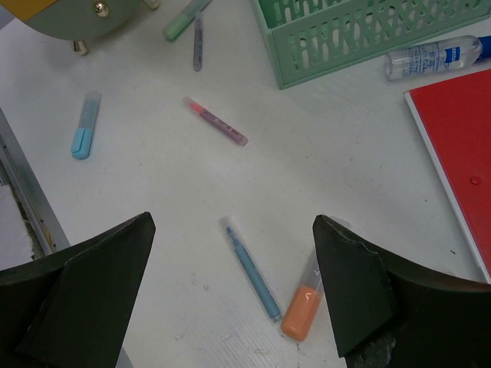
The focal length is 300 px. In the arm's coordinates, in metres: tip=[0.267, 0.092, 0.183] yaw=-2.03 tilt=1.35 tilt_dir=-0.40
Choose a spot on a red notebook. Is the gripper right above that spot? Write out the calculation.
Red notebook: pixel (450, 110)
Spot straight below the gripper: (281, 277)
Offset right in the picture ≈ 0.181 m
Offset up in the picture ≈ 0.151 m
Picture right, in the arm's axes = (cos(yaw), sin(yaw)) = (cos(-2.03), sin(-2.03)) = (-0.443, -0.896)
Picture up, in the arm's axes = (-sin(yaw), cos(yaw)) = (0.896, -0.443)
Move = offset right × picture right + offset up × picture up = 0.181 × (-0.443, -0.896) + 0.151 × (0.896, -0.443) = (0.055, -0.229) m
Goal = tip + move = (0.267, 0.092) + (0.055, -0.229) = (0.322, -0.137) m
Length of the move = √(0.055² + (-0.229)²) = 0.236 m
Lined up (within 0.02 m)? 0.236 ≥ 0.02, so no
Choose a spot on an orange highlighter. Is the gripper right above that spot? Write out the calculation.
Orange highlighter: pixel (301, 313)
Spot straight below the gripper: (281, 277)
Offset right in the picture ≈ 0.018 m
Offset up in the picture ≈ -0.035 m
Picture right, in the arm's axes = (cos(yaw), sin(yaw)) = (cos(-2.03), sin(-2.03)) = (-0.443, -0.896)
Picture up, in the arm's axes = (-sin(yaw), cos(yaw)) = (0.896, -0.443)
Move = offset right × picture right + offset up × picture up = 0.018 × (-0.443, -0.896) + (-0.035) × (0.896, -0.443) = (-0.039, -0.001) m
Goal = tip + move = (0.267, 0.092) + (-0.039, -0.001) = (0.228, 0.091) m
Length of the move = √((-0.039)² + (-0.001)²) = 0.039 m
Lined up (within 0.02 m)? 0.039 ≥ 0.02, so no
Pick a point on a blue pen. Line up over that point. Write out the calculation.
Blue pen: pixel (258, 283)
Spot straight below the gripper: (281, 277)
Offset right in the picture ≈ -0.021 m
Offset up in the picture ≈ -0.006 m
Picture right, in the arm's axes = (cos(yaw), sin(yaw)) = (cos(-2.03), sin(-2.03)) = (-0.443, -0.896)
Picture up, in the arm's axes = (-sin(yaw), cos(yaw)) = (0.896, -0.443)
Move = offset right × picture right + offset up × picture up = -0.021 × (-0.443, -0.896) + (-0.006) × (0.896, -0.443) = (0.004, 0.021) m
Goal = tip + move = (0.267, 0.092) + (0.004, 0.021) = (0.271, 0.113) m
Length of the move = √(0.004² + 0.021²) = 0.021 m
Lined up before the move (within 0.02 m)? 0.021 ≥ 0.02, so no
